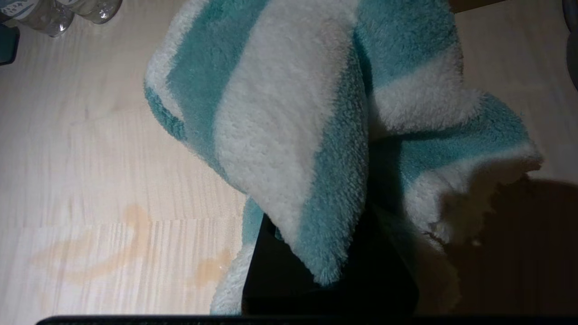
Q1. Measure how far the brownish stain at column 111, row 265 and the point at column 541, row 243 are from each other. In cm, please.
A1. From the brownish stain at column 111, row 265 to the point at column 541, row 243 it is 37.9 centimeters.

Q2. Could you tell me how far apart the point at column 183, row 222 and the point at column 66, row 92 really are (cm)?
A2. The point at column 183, row 222 and the point at column 66, row 92 are 26.5 centimeters apart.

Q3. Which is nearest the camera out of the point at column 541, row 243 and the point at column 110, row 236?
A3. Of the point at column 541, row 243 and the point at column 110, row 236, the shallower in depth is the point at column 541, row 243.

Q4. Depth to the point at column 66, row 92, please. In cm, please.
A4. Seen from the camera, the point at column 66, row 92 lies at a depth of 38.4 centimeters.

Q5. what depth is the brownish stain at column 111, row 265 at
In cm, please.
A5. The camera depth at the brownish stain at column 111, row 265 is 30.9 centimeters.

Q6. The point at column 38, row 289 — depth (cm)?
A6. Measured from the camera, the point at column 38, row 289 is 34.2 centimeters away.

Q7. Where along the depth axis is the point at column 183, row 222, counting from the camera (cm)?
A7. The point at column 183, row 222 lies at roughly 28.6 centimeters from the camera.

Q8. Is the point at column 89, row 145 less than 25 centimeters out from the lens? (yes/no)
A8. no

